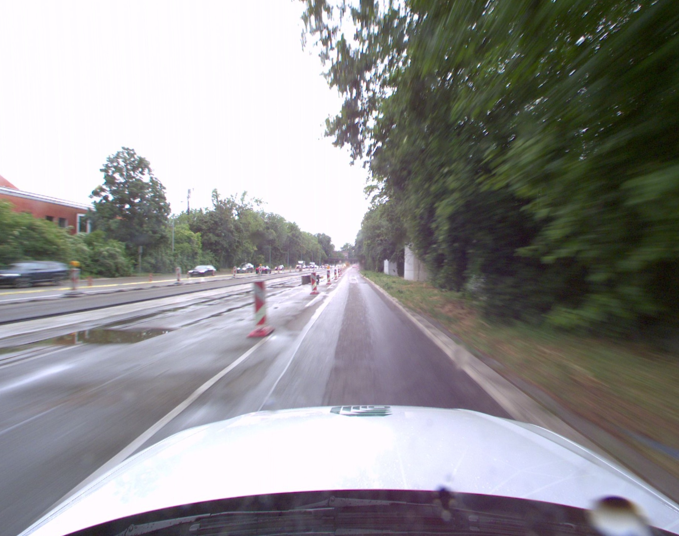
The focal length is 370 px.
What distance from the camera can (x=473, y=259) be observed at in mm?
8241

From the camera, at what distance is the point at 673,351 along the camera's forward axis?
226 inches

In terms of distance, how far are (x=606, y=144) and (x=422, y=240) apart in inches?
227

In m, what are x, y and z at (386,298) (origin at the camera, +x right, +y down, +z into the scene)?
(2.21, 1.42, 16.98)

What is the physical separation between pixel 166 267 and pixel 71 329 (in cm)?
4060

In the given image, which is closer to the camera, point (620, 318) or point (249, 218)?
point (620, 318)

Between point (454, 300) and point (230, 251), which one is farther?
point (230, 251)

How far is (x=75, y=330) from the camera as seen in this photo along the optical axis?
30.7ft

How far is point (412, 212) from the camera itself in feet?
34.0

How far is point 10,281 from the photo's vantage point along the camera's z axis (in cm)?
2363

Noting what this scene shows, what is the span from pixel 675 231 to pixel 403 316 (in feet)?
23.3

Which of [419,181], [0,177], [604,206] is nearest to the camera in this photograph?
[604,206]

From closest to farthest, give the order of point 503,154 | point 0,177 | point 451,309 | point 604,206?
point 503,154, point 604,206, point 451,309, point 0,177

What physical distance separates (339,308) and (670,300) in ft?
31.0

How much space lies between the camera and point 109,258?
3679cm

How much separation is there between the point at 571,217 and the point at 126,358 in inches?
303

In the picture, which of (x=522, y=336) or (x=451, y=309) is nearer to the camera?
(x=522, y=336)

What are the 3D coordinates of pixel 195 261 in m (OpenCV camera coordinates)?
(-20.83, -0.97, 54.88)

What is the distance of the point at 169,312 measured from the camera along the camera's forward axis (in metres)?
12.7

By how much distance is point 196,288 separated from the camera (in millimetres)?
24021

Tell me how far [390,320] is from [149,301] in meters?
11.5

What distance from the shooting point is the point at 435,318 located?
31.4 ft

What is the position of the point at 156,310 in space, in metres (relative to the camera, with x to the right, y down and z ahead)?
(-6.33, 1.46, 13.15)
